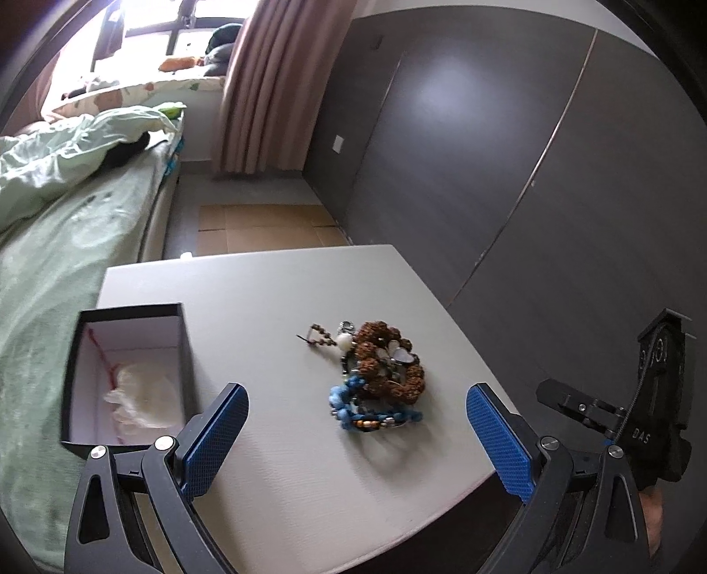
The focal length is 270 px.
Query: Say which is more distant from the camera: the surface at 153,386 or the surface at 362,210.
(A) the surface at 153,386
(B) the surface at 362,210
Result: (B)
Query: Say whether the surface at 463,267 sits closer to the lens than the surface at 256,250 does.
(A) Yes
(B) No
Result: (A)
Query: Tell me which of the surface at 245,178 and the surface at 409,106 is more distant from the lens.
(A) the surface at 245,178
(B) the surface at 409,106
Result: (A)
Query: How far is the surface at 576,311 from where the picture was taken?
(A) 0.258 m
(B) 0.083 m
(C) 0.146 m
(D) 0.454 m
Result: (D)
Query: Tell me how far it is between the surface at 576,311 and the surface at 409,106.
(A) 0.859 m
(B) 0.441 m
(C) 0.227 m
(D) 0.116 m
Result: (A)
